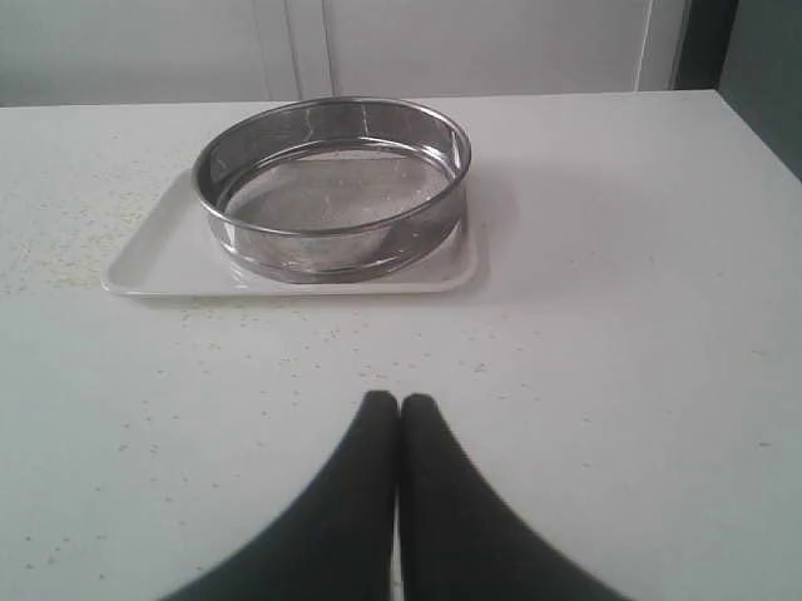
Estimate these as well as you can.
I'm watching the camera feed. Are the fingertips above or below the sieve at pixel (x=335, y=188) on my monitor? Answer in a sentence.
The fingertips appear below the sieve at pixel (x=335, y=188) in the picture.
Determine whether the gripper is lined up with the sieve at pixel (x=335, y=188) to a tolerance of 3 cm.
No.
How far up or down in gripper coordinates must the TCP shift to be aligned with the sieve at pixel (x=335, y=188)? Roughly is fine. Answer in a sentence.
Go 4 cm down.
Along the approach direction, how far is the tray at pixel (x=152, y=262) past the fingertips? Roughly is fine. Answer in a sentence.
I'd say 33 cm.
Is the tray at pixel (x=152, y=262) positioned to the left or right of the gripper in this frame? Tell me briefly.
Looks like left.
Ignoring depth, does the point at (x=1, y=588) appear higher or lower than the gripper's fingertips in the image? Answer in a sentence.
The point at (x=1, y=588) is lower in the image.
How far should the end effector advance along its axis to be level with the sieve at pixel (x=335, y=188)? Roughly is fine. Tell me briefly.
Around 42 cm forward.
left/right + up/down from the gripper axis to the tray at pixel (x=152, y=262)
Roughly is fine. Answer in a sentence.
It's 18 cm left and 8 cm down.
